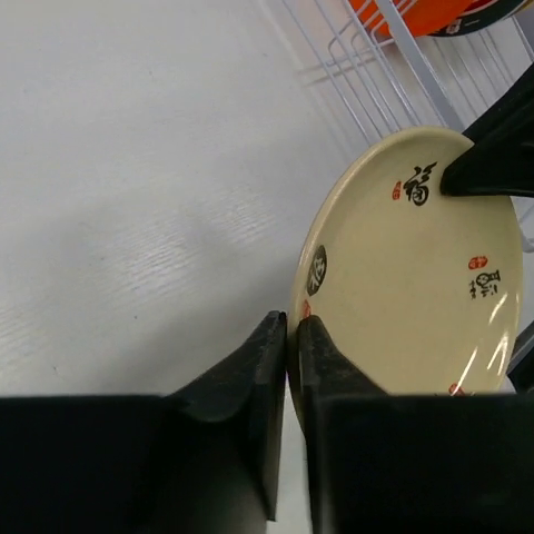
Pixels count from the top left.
Drag the dish rack @ 379,86 horizontally toward the nearest side edge of the frame. Which of its sides is at the front, left or right?
[1] right [2] left
1
After mirroring the image left-to-right, is the dish rack @ 379,86 on the right or left side?
[1] right [2] left
2
